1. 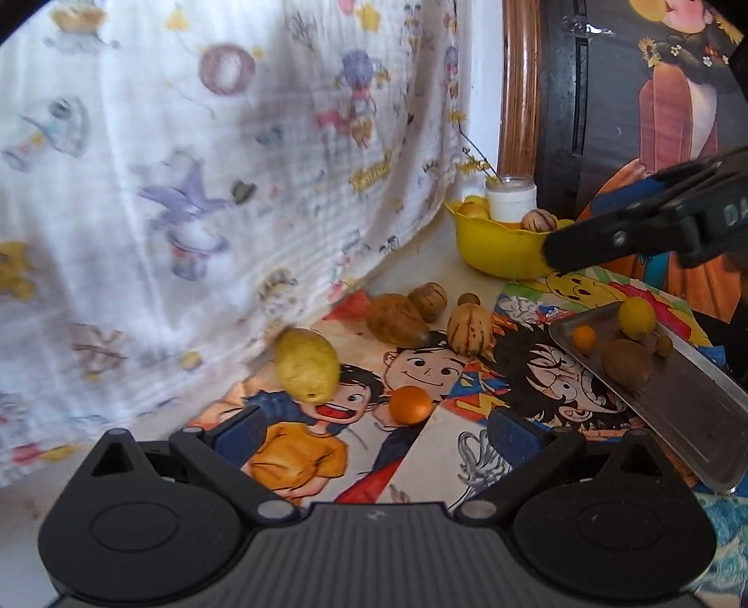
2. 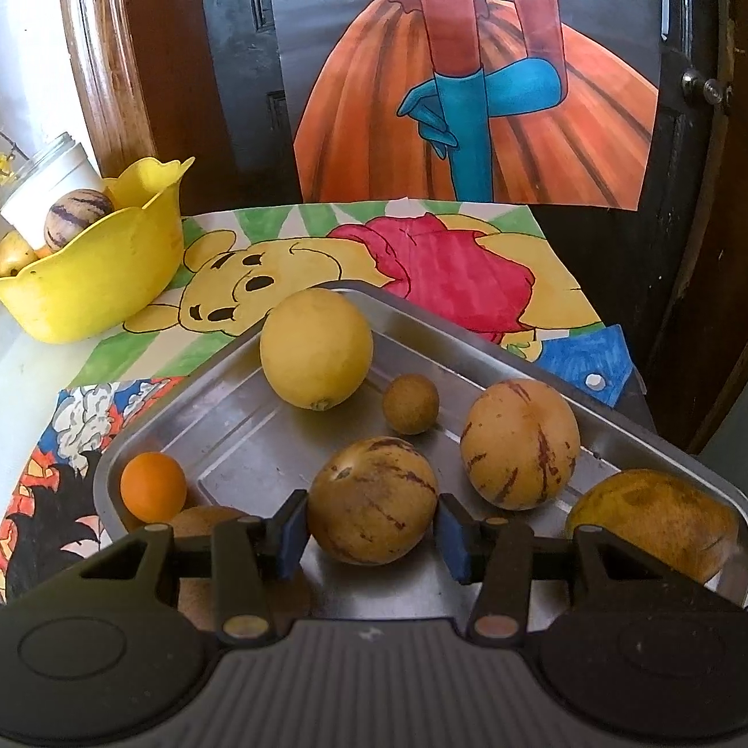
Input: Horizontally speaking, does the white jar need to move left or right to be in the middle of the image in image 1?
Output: left
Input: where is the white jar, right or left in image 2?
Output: left
